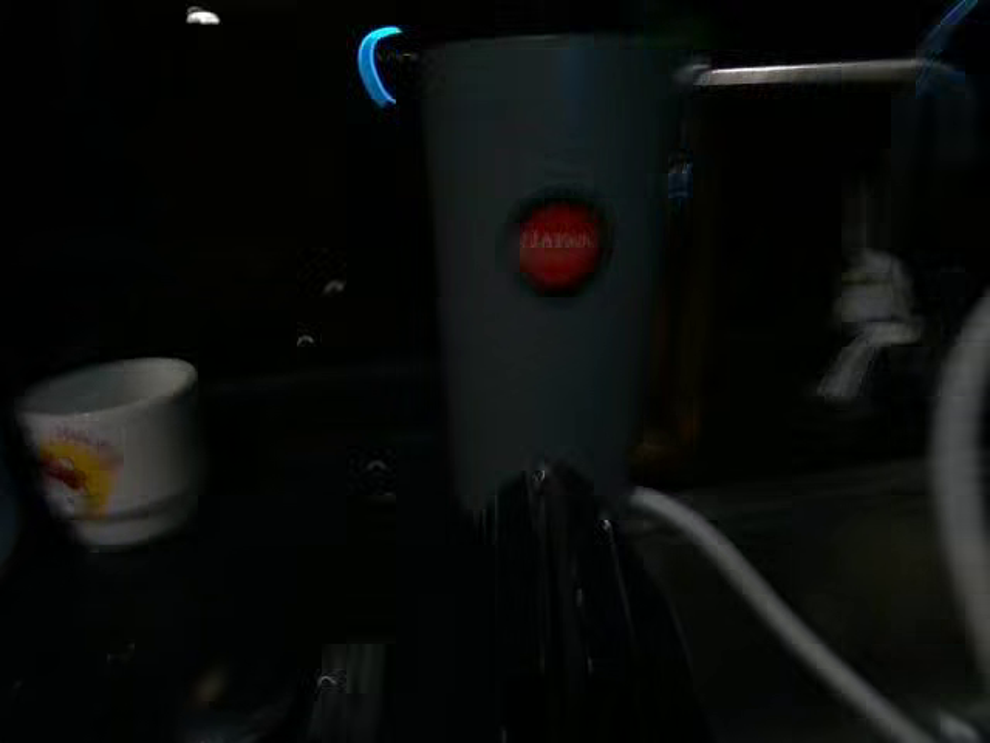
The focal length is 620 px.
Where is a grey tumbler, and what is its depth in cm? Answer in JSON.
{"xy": [542, 232], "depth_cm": 27.6}
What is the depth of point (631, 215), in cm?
28.3
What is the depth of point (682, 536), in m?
0.388
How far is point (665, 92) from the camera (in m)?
0.272
